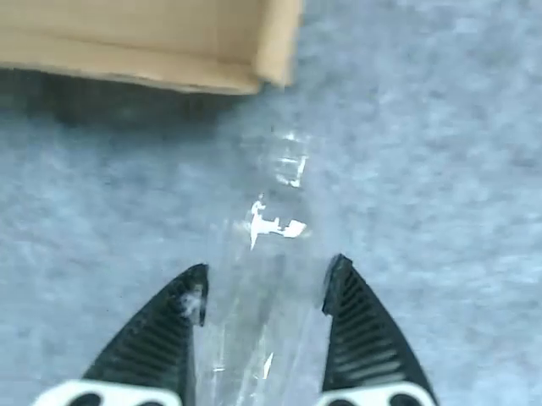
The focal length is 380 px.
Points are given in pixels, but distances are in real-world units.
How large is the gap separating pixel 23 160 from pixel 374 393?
123 mm

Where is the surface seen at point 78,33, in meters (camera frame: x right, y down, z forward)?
(-0.056, -0.047, 0.105)

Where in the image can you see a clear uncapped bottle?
(268, 227)

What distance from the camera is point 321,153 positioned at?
4.66 inches

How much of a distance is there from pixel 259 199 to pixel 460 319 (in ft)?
0.290

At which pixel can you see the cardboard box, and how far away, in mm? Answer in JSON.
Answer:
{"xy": [168, 51], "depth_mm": 106}

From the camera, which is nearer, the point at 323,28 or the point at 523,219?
the point at 323,28

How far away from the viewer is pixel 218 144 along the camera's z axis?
0.118m

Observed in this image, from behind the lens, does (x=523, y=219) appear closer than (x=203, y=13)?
No

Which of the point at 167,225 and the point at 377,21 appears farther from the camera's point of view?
the point at 167,225

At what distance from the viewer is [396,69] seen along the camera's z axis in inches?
4.25

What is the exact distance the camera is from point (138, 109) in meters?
0.115

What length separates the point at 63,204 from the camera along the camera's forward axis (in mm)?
129

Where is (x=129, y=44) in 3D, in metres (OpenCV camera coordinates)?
(-0.042, -0.044, 0.106)

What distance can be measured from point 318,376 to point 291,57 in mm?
117

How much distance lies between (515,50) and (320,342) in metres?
0.112

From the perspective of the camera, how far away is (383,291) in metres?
0.139

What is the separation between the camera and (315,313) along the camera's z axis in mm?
138

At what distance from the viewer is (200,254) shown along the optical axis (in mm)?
135
